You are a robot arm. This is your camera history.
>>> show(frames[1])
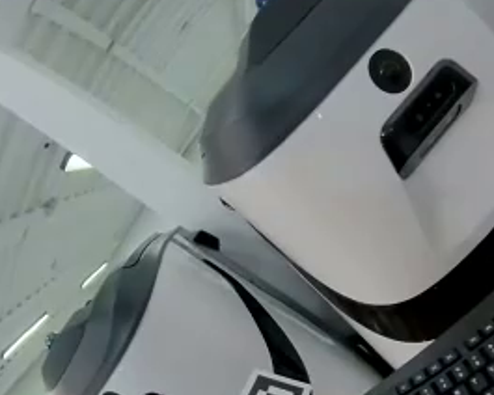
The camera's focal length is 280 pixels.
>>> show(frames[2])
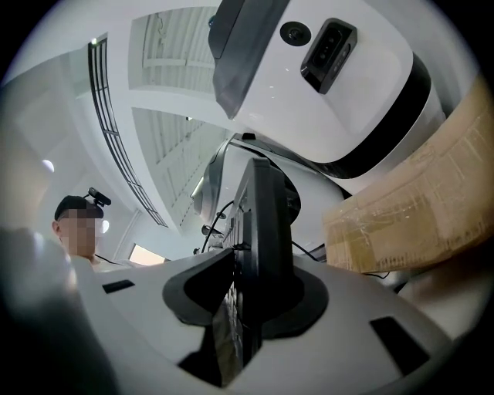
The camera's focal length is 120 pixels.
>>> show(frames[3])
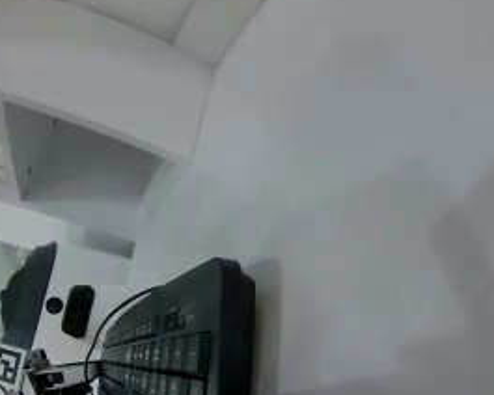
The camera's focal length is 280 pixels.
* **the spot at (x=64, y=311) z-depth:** 696 millimetres.
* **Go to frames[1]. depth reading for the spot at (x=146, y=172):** 1086 millimetres.
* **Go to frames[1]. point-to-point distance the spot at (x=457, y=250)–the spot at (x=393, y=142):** 177 millimetres.
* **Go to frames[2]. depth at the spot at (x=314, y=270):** 66 millimetres.
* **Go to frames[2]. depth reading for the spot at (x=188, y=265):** 70 millimetres.
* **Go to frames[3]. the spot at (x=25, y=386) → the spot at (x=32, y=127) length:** 414 millimetres.
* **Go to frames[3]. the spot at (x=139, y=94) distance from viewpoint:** 375 millimetres.
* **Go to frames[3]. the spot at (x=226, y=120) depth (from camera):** 323 millimetres.
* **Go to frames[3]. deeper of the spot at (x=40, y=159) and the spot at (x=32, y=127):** The spot at (x=40, y=159).
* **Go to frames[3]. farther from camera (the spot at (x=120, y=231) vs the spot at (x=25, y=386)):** The spot at (x=120, y=231).
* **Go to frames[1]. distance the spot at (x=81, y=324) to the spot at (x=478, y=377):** 543 millimetres.
